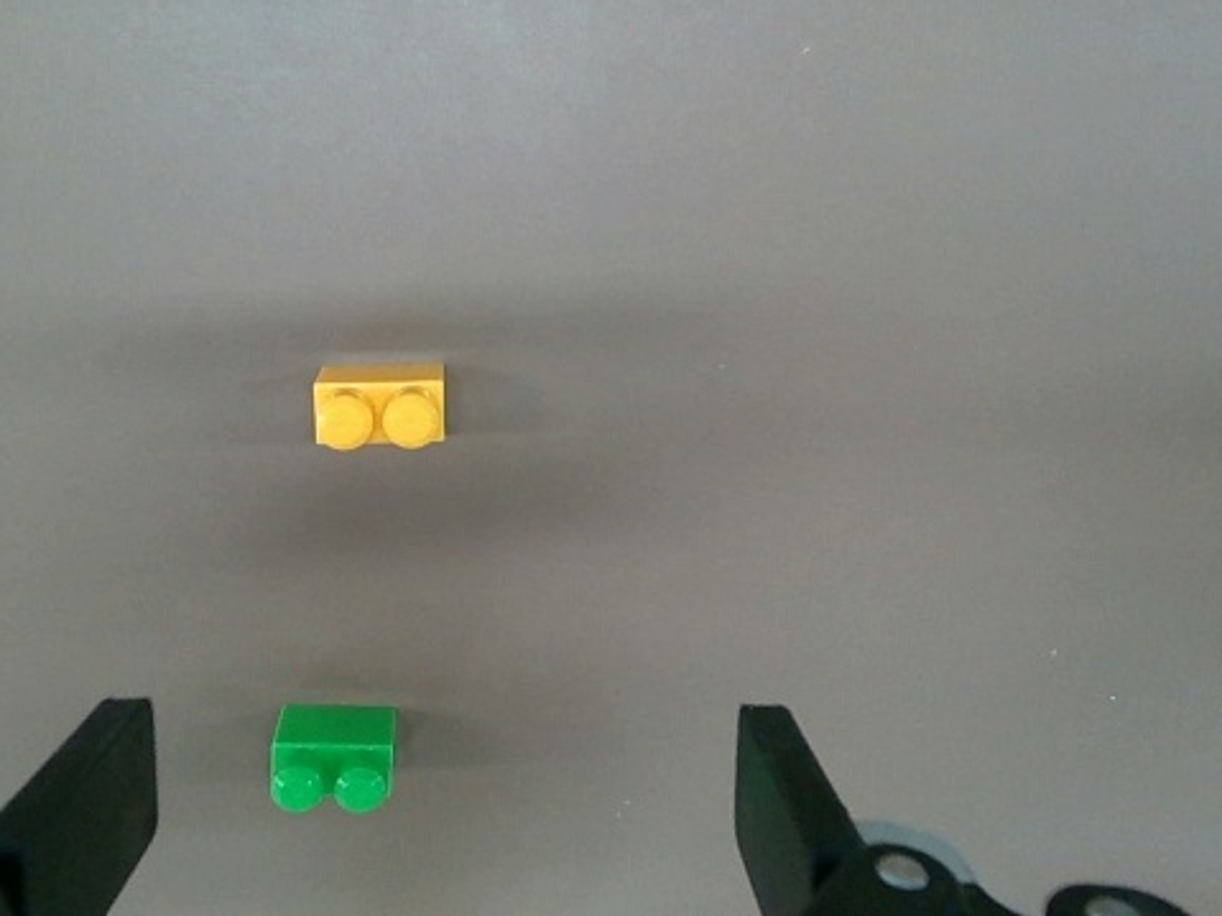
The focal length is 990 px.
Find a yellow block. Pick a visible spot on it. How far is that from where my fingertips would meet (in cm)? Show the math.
Where the fingertips would meet: at (451, 726), depth ~ 16.4 cm
Yellow block: at (389, 404), depth ~ 46.7 cm
Ahead = object depth - fingertip depth = 46.7 - 16.4 = 30.3 cm
Right of the fingertips ~ -4.8 cm
Down from the fingertips ~ -3.8 cm
Total distance = sqrt(ahead**2 + right**2 + down**2) = sqrt(30.3**2 + (-4.8)**2 + (-3.8)**2) = 30.9 cm
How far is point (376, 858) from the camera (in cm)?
57.7
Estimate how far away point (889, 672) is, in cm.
57.9
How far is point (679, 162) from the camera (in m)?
0.503
